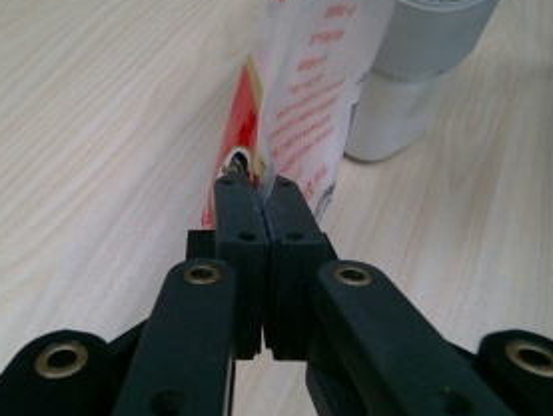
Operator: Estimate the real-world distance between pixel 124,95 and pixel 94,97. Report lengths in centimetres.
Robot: 2.0 centimetres
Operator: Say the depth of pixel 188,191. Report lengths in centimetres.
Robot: 24.8 centimetres
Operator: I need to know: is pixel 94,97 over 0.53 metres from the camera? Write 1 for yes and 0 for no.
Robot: 0
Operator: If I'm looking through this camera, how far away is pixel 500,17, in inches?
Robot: 15.9 inches
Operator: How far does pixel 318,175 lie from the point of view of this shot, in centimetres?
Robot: 15.7 centimetres
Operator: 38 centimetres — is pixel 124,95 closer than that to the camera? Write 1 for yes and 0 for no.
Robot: 1
